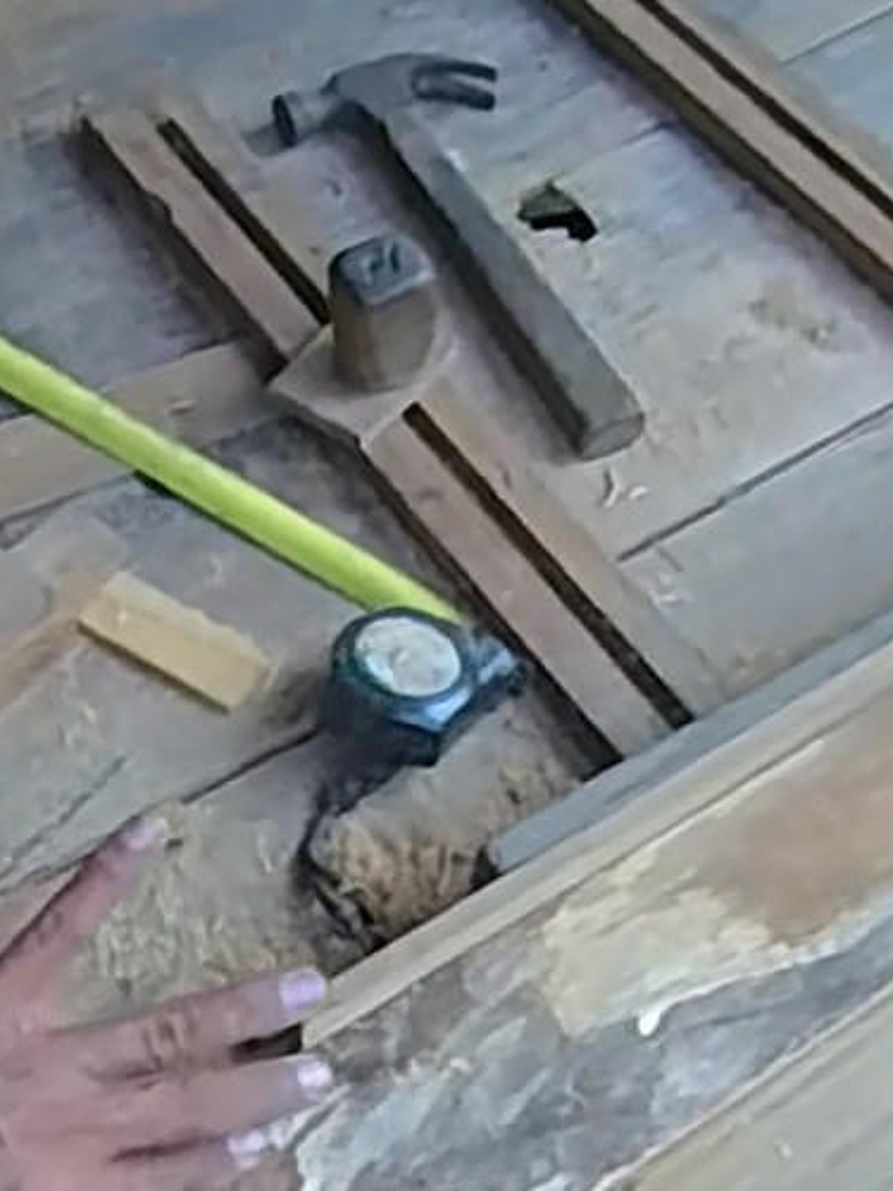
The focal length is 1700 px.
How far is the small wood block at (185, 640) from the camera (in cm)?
69.3
